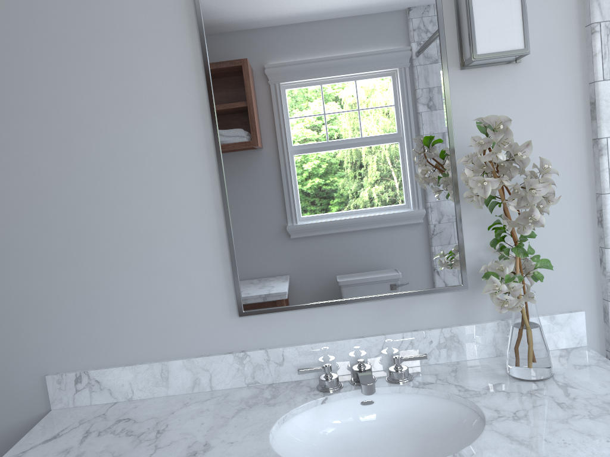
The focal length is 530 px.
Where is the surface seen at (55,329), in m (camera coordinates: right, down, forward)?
(-0.77, 0.31, 1.62)

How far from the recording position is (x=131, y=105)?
155 cm

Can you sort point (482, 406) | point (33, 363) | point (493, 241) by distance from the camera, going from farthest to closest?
point (33, 363)
point (493, 241)
point (482, 406)

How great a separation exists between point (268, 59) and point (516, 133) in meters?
0.76

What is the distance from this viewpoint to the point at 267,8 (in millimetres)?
1495

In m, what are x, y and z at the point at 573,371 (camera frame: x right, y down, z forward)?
(0.74, 0.39, 1.45)

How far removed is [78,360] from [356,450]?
2.90 feet

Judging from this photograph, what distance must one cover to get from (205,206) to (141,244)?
0.23 metres

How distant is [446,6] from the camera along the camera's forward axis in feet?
4.99

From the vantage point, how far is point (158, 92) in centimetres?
155

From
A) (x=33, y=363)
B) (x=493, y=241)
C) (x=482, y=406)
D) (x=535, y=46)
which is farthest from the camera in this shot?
(x=33, y=363)

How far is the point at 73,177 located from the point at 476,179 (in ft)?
3.75

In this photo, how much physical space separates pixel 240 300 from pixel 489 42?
1017mm

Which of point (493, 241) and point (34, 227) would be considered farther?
point (34, 227)

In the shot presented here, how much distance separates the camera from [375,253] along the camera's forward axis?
157 cm

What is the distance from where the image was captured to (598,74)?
150 cm

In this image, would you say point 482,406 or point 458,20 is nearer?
point 482,406

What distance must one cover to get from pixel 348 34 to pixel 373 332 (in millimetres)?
886

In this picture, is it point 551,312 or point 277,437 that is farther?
point 551,312

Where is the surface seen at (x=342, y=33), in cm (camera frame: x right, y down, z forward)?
(11, -56, 150)

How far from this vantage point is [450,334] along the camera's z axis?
1.61 meters

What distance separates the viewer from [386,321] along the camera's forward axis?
5.32ft

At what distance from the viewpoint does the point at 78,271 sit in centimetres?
160
